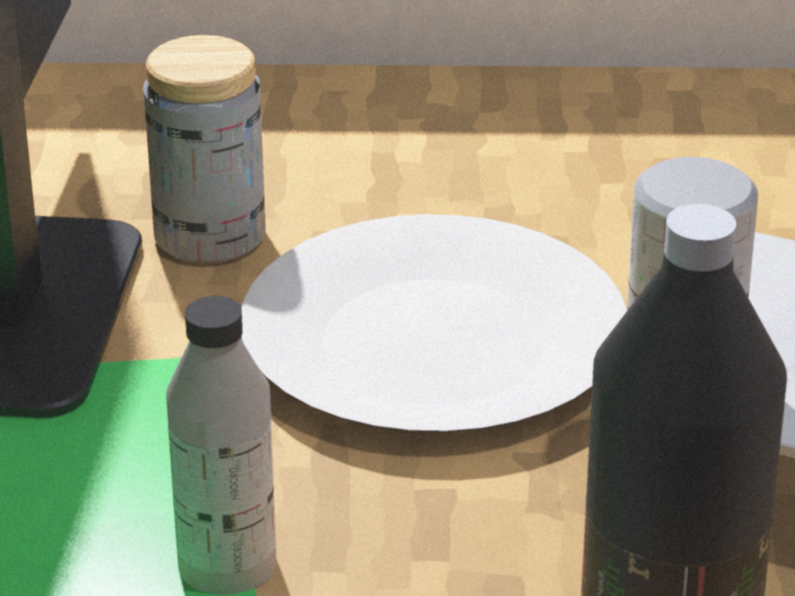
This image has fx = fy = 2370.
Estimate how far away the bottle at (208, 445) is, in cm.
126.7
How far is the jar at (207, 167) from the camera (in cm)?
155.9
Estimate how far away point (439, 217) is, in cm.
158.9
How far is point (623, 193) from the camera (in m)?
1.658
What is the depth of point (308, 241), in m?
1.564
